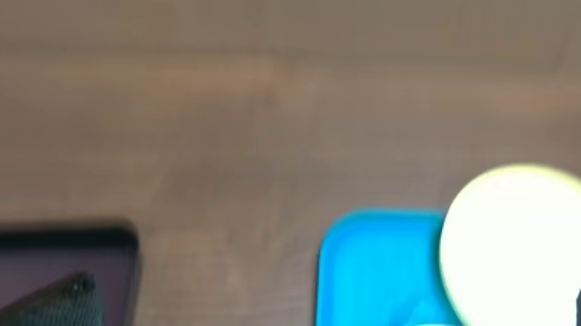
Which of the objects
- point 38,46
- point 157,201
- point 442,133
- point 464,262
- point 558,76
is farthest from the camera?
point 38,46

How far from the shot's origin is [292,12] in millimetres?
588

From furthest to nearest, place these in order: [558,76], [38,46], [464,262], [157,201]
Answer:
[38,46] → [558,76] → [157,201] → [464,262]

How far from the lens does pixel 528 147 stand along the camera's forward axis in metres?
0.541

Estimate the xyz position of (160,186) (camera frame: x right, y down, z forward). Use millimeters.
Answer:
(-131, 23, 527)

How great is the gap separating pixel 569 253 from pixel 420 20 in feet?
1.015

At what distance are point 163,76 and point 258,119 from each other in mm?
140

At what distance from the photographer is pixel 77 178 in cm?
53.6

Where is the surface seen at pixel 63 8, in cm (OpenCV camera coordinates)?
(-27.3, -18.8, 61.3)

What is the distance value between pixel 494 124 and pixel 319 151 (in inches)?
8.34

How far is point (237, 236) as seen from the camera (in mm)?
489

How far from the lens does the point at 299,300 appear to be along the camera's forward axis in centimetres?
45.0

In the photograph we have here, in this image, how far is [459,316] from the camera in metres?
0.431

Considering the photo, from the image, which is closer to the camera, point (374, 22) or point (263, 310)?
point (263, 310)

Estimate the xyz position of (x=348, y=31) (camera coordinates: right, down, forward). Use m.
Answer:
(0.072, -0.164, 0.601)

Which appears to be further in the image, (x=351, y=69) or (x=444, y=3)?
(x=351, y=69)

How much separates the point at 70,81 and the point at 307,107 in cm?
28.9

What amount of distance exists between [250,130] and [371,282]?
221mm

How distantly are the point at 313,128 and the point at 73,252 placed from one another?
10.55 inches

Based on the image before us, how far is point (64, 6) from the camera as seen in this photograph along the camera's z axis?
0.611 m

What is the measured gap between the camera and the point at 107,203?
51.7 centimetres

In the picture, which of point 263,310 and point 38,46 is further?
point 38,46

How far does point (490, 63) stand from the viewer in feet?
2.043
